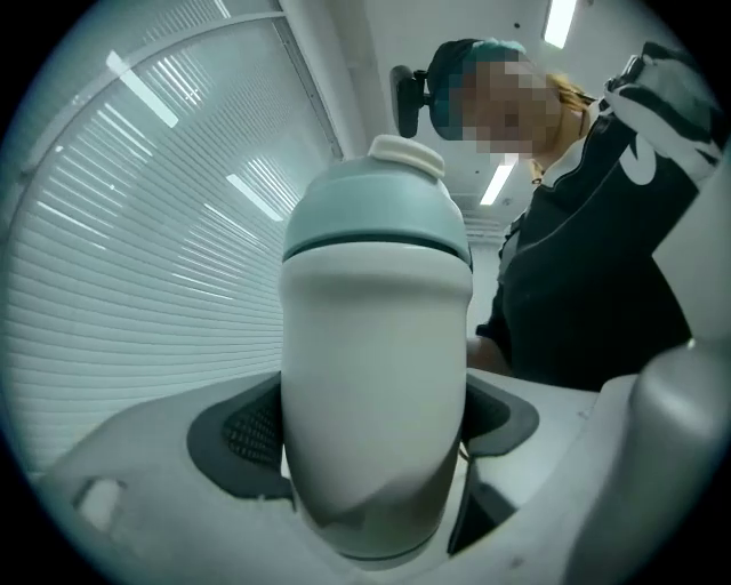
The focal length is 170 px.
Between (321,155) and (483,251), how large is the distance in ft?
10.599

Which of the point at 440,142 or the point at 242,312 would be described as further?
the point at 440,142

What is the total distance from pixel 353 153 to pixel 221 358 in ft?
6.163

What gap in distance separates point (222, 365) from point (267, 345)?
18.4 centimetres

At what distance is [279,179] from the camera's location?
578 mm

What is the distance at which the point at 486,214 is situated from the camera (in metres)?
2.582

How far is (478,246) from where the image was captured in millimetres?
2962

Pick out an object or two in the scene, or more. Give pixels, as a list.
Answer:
- bottle [375,343]

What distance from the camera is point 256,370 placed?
48.6 centimetres

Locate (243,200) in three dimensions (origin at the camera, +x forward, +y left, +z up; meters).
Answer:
(0.436, 0.385, 0.286)

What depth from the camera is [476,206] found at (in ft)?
8.805

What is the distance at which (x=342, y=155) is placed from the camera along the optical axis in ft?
3.783

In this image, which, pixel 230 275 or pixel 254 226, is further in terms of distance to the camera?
pixel 254 226

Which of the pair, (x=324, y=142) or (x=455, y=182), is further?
(x=455, y=182)

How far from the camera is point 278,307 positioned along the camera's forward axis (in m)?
0.609

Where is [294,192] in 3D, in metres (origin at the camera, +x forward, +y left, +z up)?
(0.679, 0.325, 0.446)

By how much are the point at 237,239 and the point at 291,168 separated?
45.5 centimetres

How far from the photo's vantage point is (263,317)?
1.759 feet
